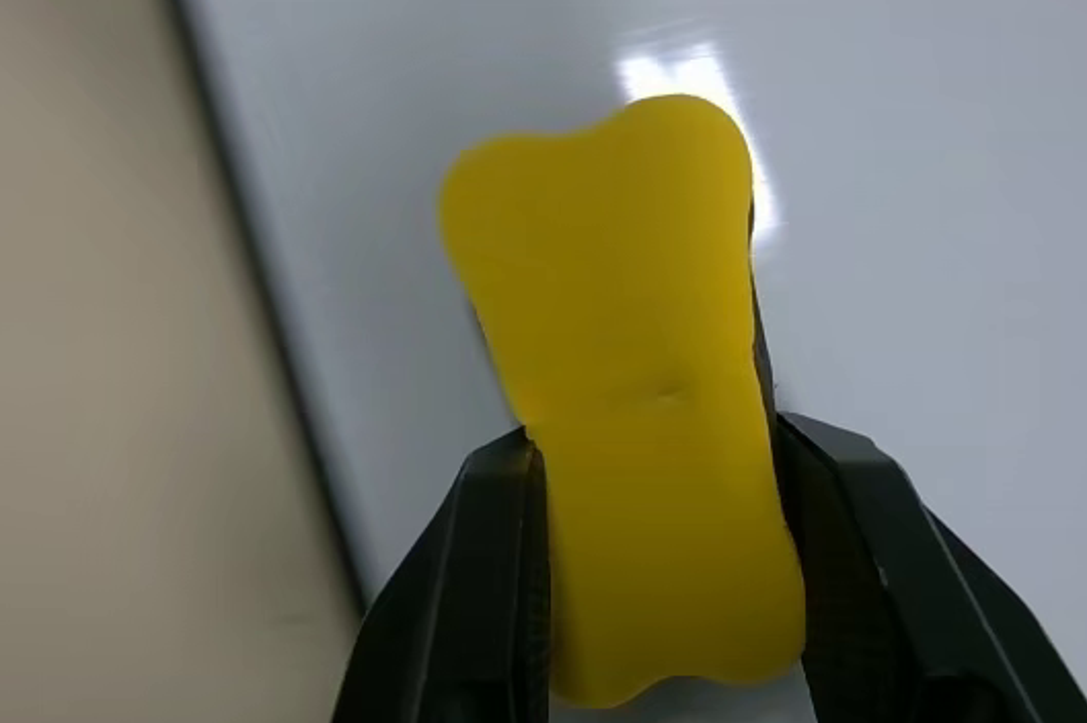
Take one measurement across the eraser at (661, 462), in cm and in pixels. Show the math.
Real size ≈ 6.0 cm
Edge pixels: (579, 131), (716, 681)
Apparent size = √((716 - 579)² + (681 - 131)²) = 567 px
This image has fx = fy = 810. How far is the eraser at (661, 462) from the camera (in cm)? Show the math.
Depth = focal length × real size / apparent size = 810 × 6.0 / 567 = 8.6 cm
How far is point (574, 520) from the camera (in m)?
0.09
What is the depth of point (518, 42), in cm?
11.1
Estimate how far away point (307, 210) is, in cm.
10.7
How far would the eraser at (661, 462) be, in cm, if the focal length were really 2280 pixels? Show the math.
Depth = focal length × real size / apparent size = 2280 × 6.0 / 567 = 24.1 cm
